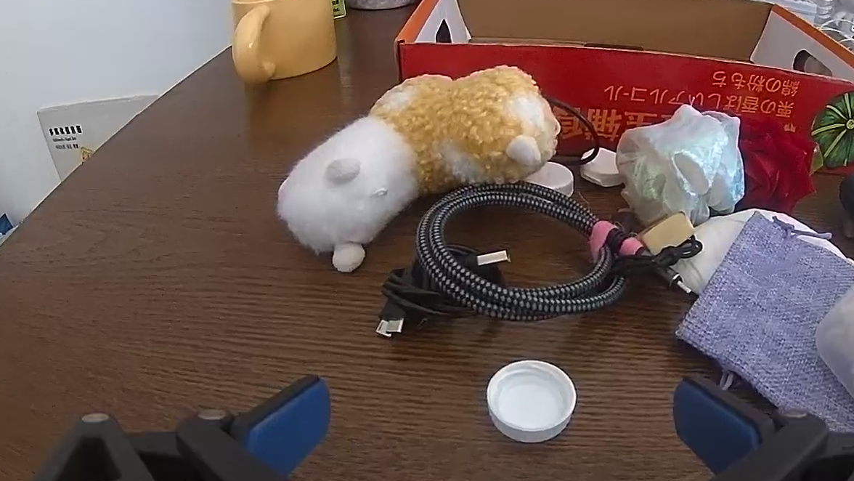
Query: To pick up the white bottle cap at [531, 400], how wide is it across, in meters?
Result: 0.030 m.
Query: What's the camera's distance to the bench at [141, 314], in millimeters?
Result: 214 mm.
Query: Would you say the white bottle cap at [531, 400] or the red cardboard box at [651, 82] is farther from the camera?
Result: The red cardboard box.
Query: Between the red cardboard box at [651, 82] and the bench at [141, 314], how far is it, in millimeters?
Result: 293 mm.
